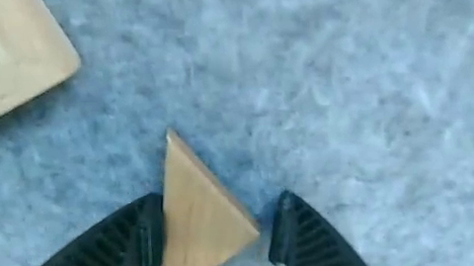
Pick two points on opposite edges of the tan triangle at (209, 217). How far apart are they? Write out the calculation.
True span ≈ 2.2 cm
Edges: (164, 215), (254, 220)
Span in pixels = √((254 − 164)² + (220 − 215)²) = 90 px
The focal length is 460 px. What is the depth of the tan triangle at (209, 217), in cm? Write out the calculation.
Distance from the camera = focal length × true span / span in pixels = 460 × 2.2 / 90 = 11.2 cm
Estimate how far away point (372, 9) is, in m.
0.098
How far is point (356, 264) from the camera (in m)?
0.094
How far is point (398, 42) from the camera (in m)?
0.101
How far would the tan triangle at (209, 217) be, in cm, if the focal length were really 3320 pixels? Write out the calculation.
Distance from the camera = focal length × true span / span in pixels = 3320 × 2.2 / 90 = 81.2 cm
